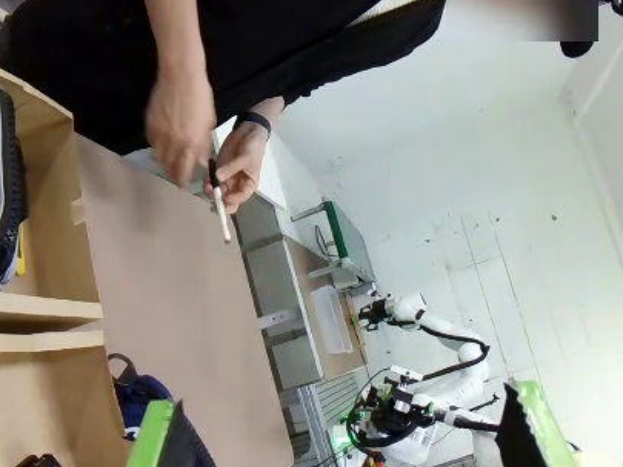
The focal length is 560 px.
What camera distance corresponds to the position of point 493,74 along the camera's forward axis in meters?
3.088

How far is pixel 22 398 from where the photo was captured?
1.607 ft

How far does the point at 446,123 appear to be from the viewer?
345.0 cm

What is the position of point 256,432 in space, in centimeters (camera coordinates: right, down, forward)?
(-10.8, 38.2, 102.3)

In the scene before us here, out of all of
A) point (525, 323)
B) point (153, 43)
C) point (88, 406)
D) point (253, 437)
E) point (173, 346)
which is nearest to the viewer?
point (88, 406)

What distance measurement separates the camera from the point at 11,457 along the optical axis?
1.457ft

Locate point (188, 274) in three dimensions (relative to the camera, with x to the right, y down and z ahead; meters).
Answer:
(-0.221, 0.072, 0.982)

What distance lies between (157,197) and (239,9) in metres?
0.382

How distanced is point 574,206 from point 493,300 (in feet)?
2.699

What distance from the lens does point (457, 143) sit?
348.7 cm

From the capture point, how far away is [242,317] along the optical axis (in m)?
1.163

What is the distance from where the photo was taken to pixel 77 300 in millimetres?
548

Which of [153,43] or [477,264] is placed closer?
[153,43]

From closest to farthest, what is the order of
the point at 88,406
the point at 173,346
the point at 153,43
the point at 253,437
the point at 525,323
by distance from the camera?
the point at 88,406, the point at 153,43, the point at 173,346, the point at 253,437, the point at 525,323

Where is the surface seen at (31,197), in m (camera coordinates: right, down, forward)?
(-0.321, -0.044, 0.586)

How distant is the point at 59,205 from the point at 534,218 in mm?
3196

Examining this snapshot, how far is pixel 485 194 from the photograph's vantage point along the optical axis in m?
3.382

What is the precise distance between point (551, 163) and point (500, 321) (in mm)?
1088

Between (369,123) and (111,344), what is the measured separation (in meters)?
2.772

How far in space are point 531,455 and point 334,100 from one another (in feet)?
9.850

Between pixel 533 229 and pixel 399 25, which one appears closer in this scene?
pixel 399 25

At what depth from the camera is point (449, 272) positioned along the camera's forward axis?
10.824ft
